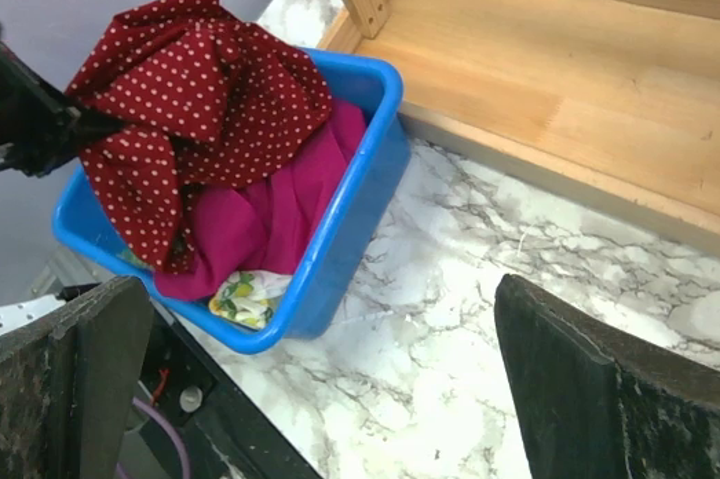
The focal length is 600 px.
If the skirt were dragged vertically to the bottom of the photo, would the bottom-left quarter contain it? yes
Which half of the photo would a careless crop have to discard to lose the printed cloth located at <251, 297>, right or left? left
